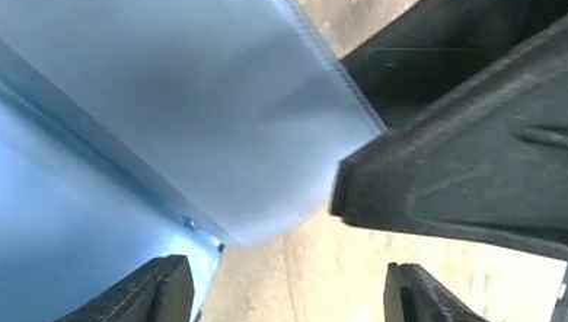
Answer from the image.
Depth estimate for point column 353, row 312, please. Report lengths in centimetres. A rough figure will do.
About 24 cm

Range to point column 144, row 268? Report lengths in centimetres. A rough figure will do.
About 13 cm

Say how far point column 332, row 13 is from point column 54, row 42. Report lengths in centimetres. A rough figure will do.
About 13 cm

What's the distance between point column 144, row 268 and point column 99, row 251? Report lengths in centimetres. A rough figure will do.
About 3 cm

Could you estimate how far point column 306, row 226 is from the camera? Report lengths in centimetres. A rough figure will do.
About 22 cm

